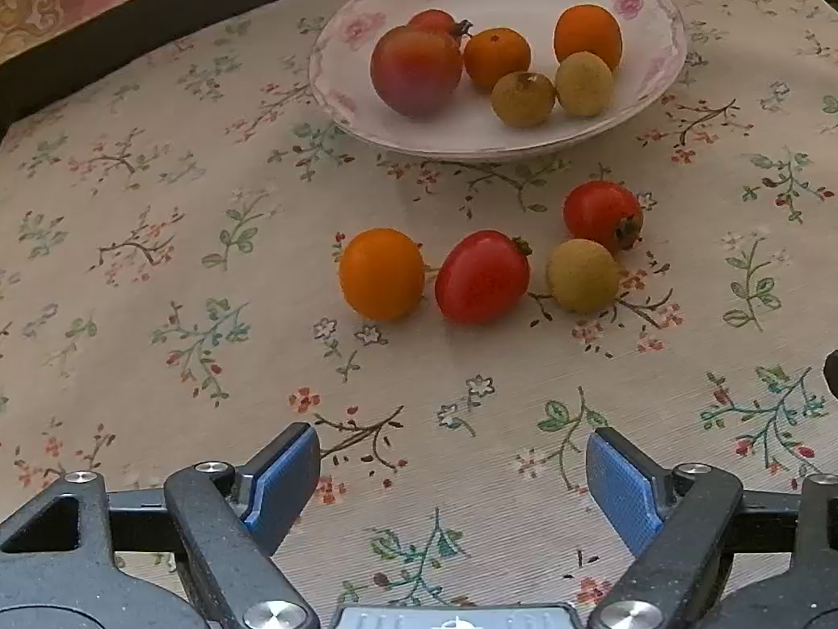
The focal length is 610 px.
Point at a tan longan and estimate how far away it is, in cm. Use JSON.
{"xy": [582, 275], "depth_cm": 20.5}
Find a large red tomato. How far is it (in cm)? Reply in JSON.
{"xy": [416, 70], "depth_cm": 25.6}
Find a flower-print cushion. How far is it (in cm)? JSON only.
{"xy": [136, 255], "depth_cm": 26.3}
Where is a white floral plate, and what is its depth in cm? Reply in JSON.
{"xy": [653, 77], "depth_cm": 24.6}
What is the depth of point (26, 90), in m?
0.356
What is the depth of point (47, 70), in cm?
35.2
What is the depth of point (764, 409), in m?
0.185
